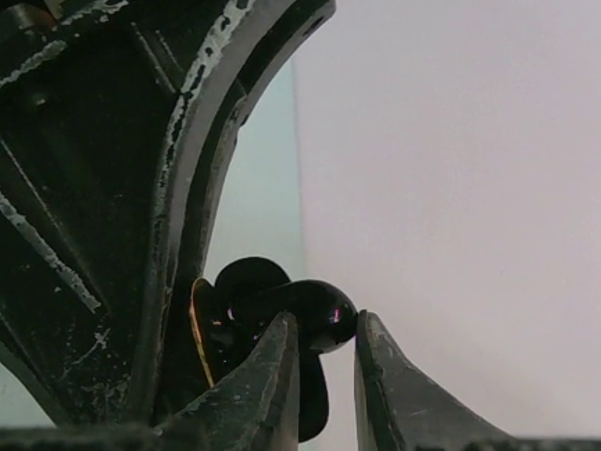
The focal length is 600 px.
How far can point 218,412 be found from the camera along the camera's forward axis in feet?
0.279

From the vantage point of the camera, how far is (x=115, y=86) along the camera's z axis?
4.57 inches

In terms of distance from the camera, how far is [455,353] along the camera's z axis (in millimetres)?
714

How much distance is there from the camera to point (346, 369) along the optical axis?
77.1 centimetres

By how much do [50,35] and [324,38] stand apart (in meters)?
0.822

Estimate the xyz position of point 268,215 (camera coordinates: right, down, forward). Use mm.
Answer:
(-39, -11, 747)

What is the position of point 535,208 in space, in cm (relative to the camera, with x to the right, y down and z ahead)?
(28.3, -2.0, 70.7)

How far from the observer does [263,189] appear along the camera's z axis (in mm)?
743

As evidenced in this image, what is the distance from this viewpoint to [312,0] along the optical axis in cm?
14.7

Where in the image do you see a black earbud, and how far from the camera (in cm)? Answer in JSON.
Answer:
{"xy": [315, 311], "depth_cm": 14.3}

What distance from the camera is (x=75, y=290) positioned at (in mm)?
124

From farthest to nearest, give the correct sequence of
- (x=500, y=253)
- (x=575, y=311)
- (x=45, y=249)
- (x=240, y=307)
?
1. (x=500, y=253)
2. (x=575, y=311)
3. (x=240, y=307)
4. (x=45, y=249)

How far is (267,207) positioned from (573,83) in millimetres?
402

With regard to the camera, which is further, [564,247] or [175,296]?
[564,247]

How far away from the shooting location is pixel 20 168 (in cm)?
11.9

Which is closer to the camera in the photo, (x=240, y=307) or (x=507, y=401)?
(x=240, y=307)

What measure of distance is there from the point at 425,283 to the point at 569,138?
24.7 cm

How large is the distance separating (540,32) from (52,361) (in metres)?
0.763
